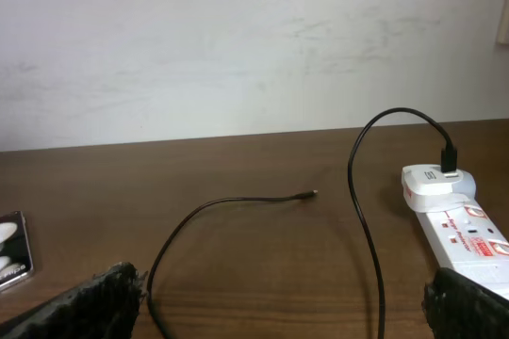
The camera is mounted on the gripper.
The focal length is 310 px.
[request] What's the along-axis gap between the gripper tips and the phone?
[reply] About 22.1cm
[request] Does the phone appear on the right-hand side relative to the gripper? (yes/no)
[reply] No
